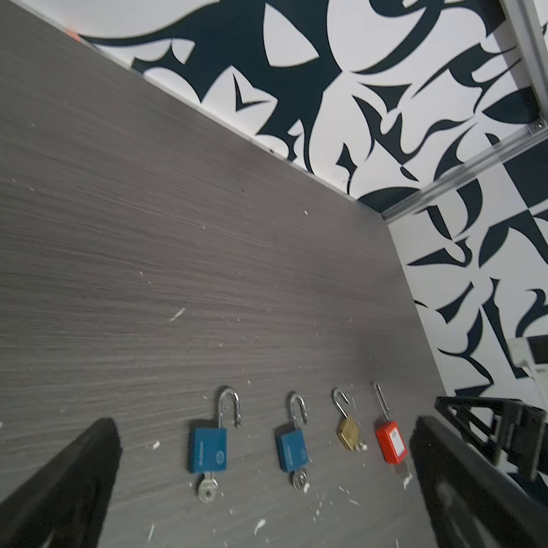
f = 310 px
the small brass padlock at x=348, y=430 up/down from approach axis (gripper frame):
down 30.6 centimeters
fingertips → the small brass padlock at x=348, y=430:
39.9 centimeters
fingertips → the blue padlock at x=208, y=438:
23.1 centimeters
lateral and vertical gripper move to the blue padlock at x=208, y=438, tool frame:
left 5.0 centimeters; down 18.4 centimeters
